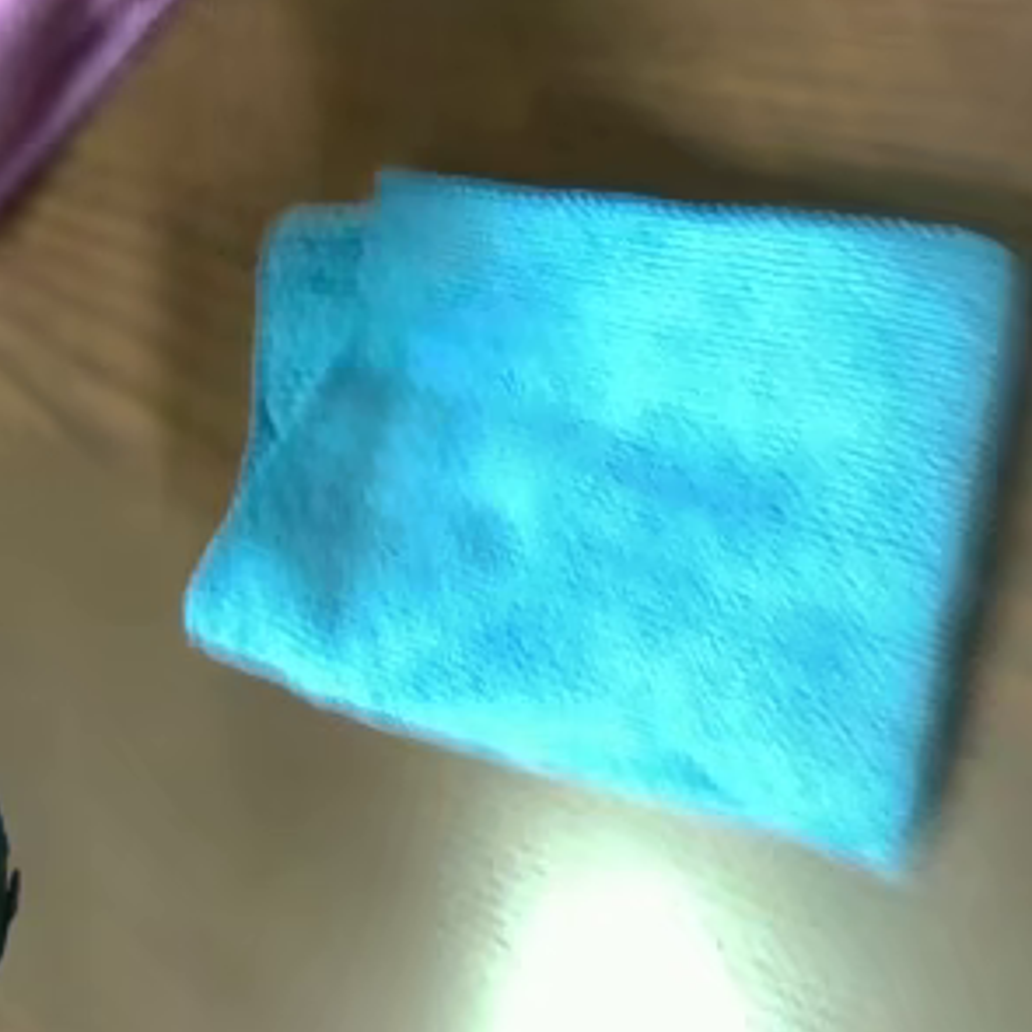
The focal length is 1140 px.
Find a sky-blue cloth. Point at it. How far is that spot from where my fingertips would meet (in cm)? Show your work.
Where the fingertips would meet: at (536, 849), depth ≈ 9.5 cm
Sky-blue cloth: at (599, 543), depth ≈ 21.0 cm
Forward = object depth - fingertip depth = 21.0 - 9.5 = 11.5 cm
Right of the fingertips ≈ 1.1 cm
Down from the fingertips ≈ -1.4 cm
Total distance = √(forward² + right² + down²) = √(11.5² + 1.1² + (-1.4)²) = 11.6 cm
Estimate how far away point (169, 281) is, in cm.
32.9
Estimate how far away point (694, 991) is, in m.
0.23
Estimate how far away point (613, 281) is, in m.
0.22
